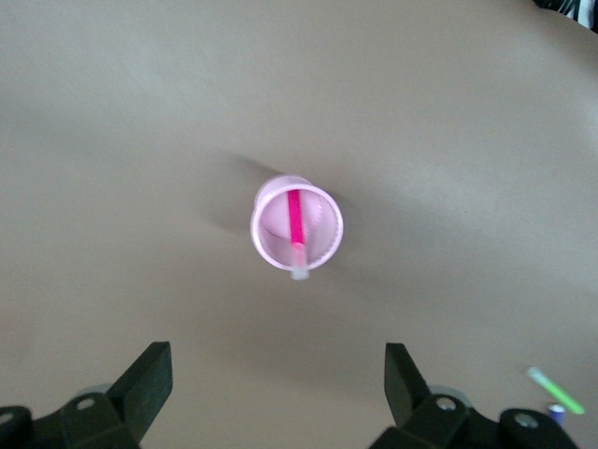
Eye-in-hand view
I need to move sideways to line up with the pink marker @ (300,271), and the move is 0.008 meters to the right.
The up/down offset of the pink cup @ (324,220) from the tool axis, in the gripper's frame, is 0.049 meters up.
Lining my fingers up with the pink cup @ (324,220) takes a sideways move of 0.036 meters to the right.
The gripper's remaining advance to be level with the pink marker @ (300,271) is 0.200 meters.
